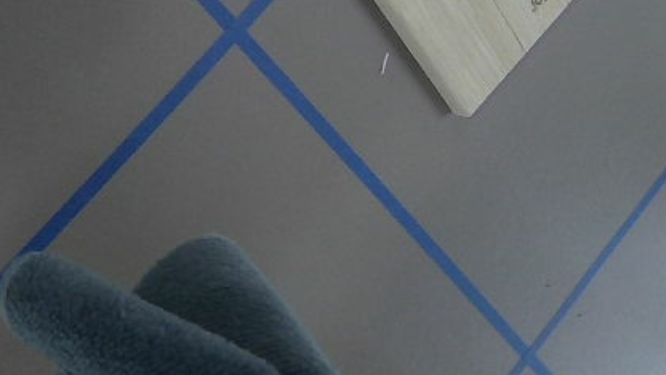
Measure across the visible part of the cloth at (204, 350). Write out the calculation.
Physical size: about 5.8 cm
Endpoints: (44, 350), (320, 350)
Apparent size = 320 - 44 = 276 px
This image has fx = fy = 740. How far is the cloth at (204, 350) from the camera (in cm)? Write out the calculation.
Distance = focal length * physical size / apparent size = 740 * 5.8 / 276 = 15.6 cm
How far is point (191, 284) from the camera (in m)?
0.187
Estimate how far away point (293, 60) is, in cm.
46.2
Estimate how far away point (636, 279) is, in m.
0.662
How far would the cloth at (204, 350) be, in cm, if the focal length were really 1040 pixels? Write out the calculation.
Distance = focal length * physical size / apparent size = 1040 * 5.8 / 276 = 21.9 cm
